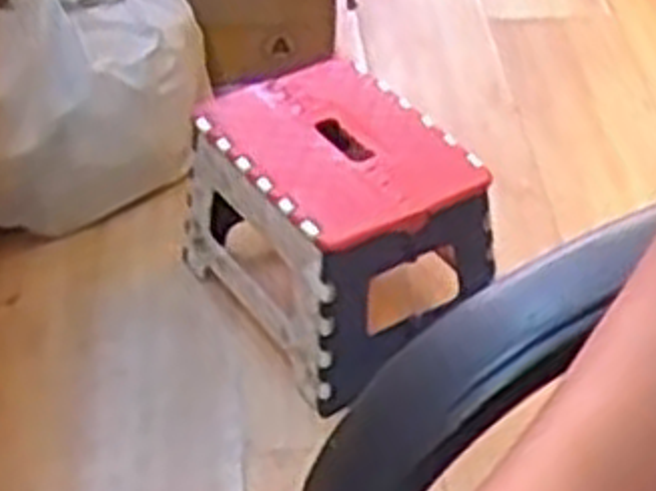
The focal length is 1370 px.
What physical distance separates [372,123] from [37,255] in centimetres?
42.7

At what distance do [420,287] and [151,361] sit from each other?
29.6cm

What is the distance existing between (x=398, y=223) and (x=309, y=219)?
8.4cm

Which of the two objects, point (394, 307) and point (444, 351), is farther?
point (394, 307)

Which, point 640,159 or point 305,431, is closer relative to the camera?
point 305,431

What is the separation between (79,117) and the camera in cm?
149.2

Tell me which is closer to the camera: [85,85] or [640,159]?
[85,85]

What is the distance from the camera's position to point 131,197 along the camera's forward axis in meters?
1.648

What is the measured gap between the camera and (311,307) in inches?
51.43

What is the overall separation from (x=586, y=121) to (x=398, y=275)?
20.75 inches

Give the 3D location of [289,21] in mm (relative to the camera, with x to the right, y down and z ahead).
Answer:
(-49, -291, 1769)

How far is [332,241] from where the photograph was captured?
1272mm

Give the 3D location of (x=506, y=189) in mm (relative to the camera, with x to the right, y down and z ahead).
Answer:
(224, -71, 1713)

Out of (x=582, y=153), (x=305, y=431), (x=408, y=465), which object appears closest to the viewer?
(x=408, y=465)

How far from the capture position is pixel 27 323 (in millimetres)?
1492

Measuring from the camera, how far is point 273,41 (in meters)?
1.783

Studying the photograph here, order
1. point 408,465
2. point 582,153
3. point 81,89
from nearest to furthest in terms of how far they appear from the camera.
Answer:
point 408,465
point 81,89
point 582,153

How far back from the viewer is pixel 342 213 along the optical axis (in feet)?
4.252

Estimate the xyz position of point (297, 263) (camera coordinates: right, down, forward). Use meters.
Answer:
(-0.029, 0.017, 1.341)

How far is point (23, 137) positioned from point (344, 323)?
1.394ft

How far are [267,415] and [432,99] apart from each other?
0.708 meters

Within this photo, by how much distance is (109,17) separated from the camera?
5.121 ft

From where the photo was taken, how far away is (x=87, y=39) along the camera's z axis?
1532 mm
